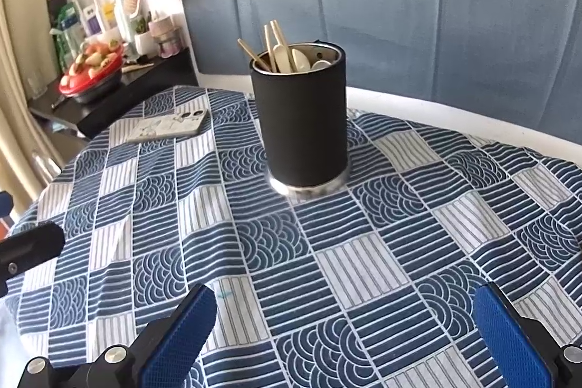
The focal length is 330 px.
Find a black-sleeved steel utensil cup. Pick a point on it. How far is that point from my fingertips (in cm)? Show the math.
Where the fingertips would meet: pixel (342, 285), depth ≈ 12.9 cm
Black-sleeved steel utensil cup: pixel (302, 110), depth ≈ 32.8 cm
Ahead = object depth - fingertip depth = 32.8 - 12.9 = 19.9 cm
Right of the fingertips ≈ -4.0 cm
Down from the fingertips ≈ -12.5 cm
Straight-line distance = sqrt(ahead^2 + right^2 + down^2) = sqrt(19.9^2 + (-4.0)^2 + (-12.5)^2) = 23.8 cm
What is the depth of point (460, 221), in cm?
36.8
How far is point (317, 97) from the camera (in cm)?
32.3
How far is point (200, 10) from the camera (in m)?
0.606
